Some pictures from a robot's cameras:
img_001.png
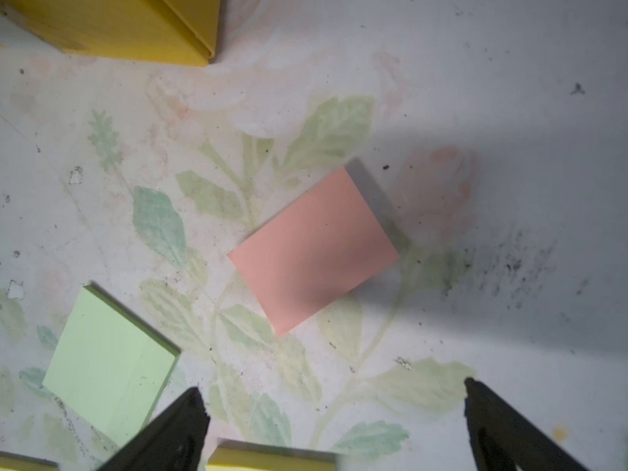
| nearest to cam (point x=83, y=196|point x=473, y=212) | Point x=473, y=212 |
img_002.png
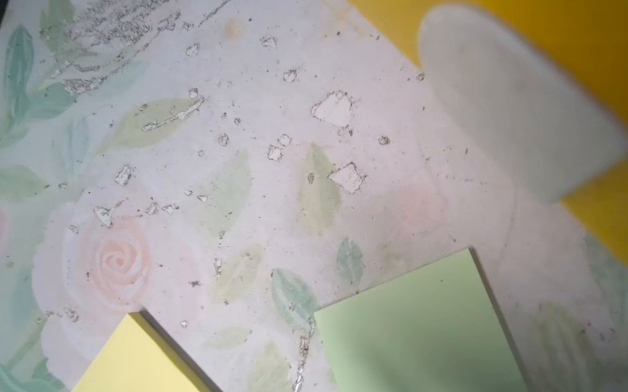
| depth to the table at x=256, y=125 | 20 centimetres |
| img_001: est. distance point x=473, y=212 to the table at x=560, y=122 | 5 centimetres |
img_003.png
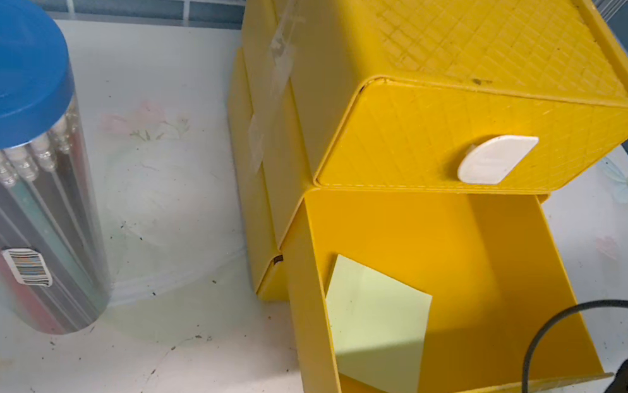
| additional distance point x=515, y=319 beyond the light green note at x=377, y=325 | 5 centimetres |
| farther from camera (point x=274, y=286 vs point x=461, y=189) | Point x=274, y=286 |
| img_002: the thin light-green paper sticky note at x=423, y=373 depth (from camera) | 14 centimetres |
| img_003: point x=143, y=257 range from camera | 34 centimetres |
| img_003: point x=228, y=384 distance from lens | 31 centimetres |
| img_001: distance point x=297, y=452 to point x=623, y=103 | 24 centimetres |
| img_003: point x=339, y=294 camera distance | 29 centimetres |
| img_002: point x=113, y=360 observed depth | 19 centimetres |
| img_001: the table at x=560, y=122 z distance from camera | 12 centimetres |
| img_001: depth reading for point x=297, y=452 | 16 centimetres |
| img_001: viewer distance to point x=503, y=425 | 7 centimetres |
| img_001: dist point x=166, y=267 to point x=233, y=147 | 8 centimetres |
